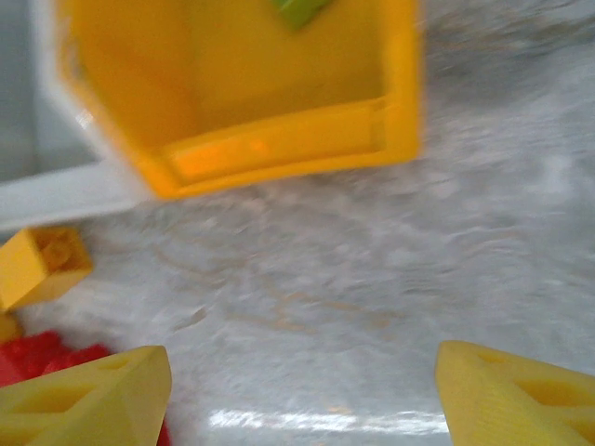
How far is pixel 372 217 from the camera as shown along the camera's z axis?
174 mm

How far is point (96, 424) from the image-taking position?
0.063 metres

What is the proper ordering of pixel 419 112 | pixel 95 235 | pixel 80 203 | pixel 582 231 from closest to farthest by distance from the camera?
pixel 419 112 < pixel 582 231 < pixel 80 203 < pixel 95 235

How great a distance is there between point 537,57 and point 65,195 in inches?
9.00

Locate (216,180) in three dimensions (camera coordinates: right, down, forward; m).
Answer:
(-0.036, -0.019, 0.160)

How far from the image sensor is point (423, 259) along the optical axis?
167 mm

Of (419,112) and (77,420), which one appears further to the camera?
(419,112)

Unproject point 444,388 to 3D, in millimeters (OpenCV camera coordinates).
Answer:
(36, 41, 90)

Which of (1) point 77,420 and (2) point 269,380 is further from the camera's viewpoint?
(2) point 269,380

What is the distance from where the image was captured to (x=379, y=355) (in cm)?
17.3

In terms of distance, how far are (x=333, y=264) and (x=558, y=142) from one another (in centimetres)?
11.1

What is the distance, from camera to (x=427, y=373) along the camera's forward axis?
0.166m

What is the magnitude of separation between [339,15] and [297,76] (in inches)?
1.39

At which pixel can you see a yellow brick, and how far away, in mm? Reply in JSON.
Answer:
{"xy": [42, 265], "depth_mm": 195}

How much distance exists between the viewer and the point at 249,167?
0.154m

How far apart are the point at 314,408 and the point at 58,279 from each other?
0.159m

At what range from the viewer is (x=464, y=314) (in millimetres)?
162

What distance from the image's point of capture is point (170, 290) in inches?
8.15
